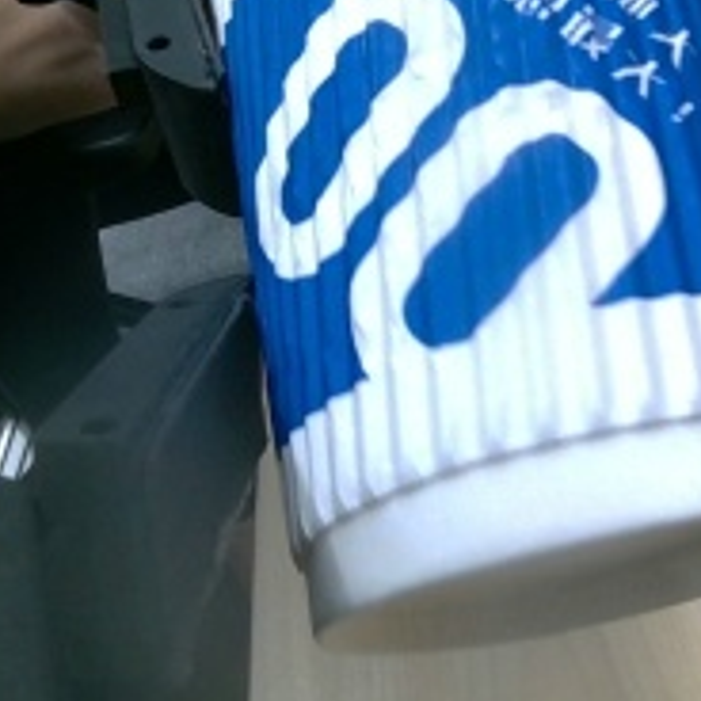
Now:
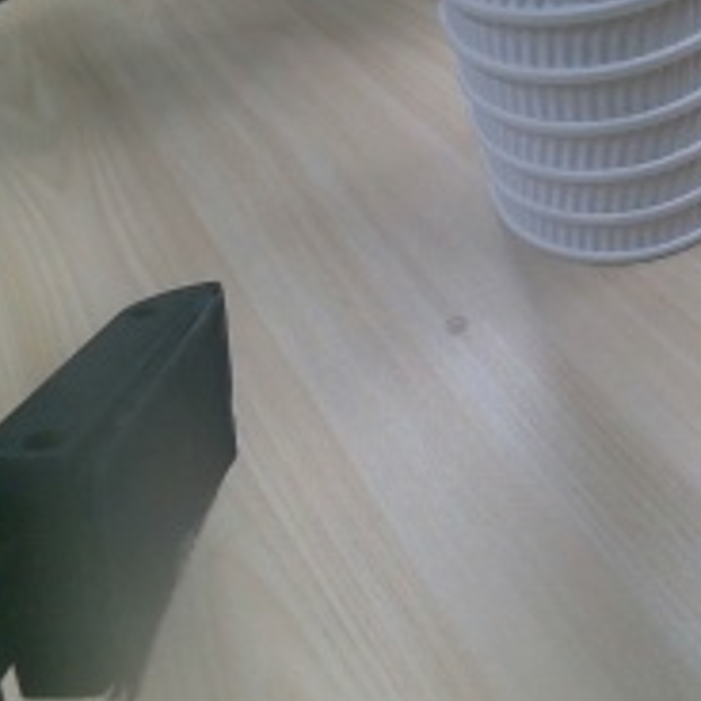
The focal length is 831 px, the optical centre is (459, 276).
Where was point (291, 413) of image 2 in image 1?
[678, 625]
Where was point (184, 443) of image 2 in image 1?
on the gripper
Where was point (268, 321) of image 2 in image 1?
hidden
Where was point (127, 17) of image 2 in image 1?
hidden
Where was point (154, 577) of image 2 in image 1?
on the gripper
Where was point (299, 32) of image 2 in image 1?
out of view
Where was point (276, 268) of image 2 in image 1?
hidden
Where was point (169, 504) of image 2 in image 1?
on the gripper
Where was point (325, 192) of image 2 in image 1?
out of view
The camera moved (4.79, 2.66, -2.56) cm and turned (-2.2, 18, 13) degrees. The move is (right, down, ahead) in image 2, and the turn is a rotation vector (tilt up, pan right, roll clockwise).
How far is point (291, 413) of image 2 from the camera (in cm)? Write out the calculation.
Match in image 1: (678, 625)
Lens distortion: small
With the camera's turn undone = (678, 625) rotated by (2.2, -18, -13) degrees = (478, 548)
Disparity in x = 478 - 291 = 187 px
Pixels from centre = 478 - 459 = 19 px
Depth = (focal length * move right - pixels from centre * move ahead) / disparity = (831 * 4.79 - 19 * (-2.56)) / 187 = (3980.49 - (-48.64)) / 187 = 4029.13 / 187 = 21.5 cm
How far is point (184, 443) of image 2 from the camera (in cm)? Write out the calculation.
Match in image 1: it moves with the camera, so can't triangulate
Depth ~ 8.4 cm
